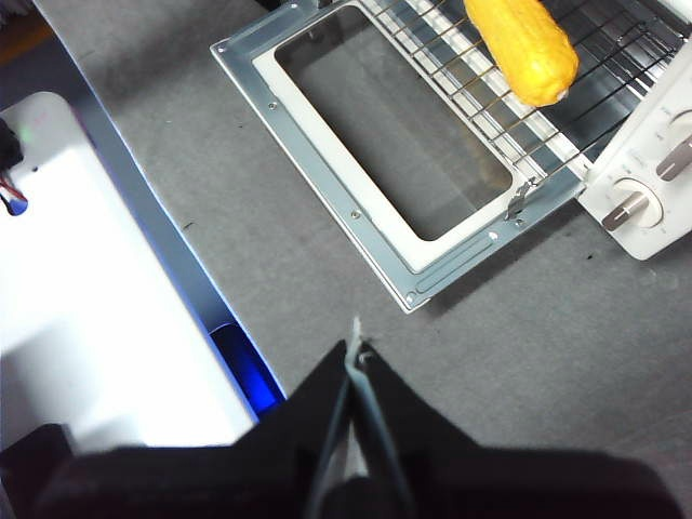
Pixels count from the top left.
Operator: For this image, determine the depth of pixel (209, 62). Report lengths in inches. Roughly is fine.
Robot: around 19 in
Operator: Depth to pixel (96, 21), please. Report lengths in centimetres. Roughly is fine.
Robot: around 49 cm
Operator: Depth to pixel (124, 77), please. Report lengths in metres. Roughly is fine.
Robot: around 0.47 m
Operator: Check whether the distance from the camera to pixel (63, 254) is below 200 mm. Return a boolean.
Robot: false
